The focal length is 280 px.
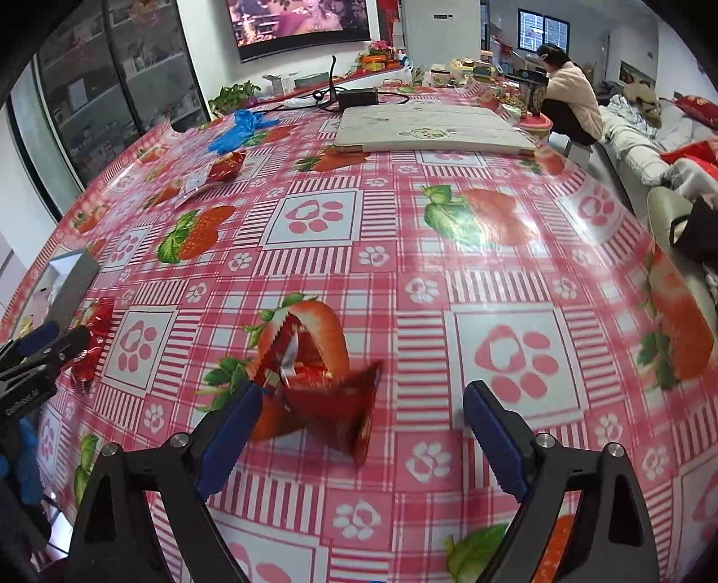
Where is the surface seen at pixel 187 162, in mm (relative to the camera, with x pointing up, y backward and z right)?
(256, -369, -309)

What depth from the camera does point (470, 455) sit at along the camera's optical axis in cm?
10.3

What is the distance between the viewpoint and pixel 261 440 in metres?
0.116

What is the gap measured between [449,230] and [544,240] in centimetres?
7.5

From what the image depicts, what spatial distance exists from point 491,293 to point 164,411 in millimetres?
207

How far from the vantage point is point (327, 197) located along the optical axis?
0.221 metres

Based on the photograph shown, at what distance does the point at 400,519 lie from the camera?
0.294 feet

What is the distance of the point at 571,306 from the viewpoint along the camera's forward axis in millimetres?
136

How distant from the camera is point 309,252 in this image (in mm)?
184

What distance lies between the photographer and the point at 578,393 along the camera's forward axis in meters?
0.107

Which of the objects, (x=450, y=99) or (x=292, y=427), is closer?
(x=292, y=427)

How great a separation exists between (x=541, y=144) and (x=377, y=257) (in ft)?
1.004

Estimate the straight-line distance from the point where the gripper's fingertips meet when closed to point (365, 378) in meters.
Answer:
0.033

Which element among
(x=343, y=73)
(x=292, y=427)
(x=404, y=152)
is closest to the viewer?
(x=292, y=427)

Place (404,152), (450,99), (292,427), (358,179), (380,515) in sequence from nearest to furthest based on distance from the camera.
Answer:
(380,515), (292,427), (358,179), (404,152), (450,99)

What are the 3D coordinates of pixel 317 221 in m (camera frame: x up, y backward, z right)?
(0.065, -0.203, -0.034)

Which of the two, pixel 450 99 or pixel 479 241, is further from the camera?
pixel 450 99

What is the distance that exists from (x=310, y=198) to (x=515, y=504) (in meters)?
0.254

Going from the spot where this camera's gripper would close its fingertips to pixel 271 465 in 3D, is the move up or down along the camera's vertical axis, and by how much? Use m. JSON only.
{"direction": "down", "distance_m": 0.038}

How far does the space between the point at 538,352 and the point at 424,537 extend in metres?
0.108

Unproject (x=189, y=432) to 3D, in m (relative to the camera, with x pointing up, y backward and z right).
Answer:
(-0.069, -0.119, -0.095)

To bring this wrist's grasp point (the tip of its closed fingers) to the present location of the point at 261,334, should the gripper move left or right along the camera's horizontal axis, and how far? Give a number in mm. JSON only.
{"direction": "left", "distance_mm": 59}

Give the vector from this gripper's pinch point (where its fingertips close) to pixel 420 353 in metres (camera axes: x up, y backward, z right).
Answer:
(0.013, -0.006, 0.028)

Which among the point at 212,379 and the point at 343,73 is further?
the point at 343,73

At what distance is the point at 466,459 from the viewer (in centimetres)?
10.2

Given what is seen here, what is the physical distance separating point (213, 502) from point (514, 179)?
0.338 metres

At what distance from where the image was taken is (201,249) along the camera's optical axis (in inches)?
8.07
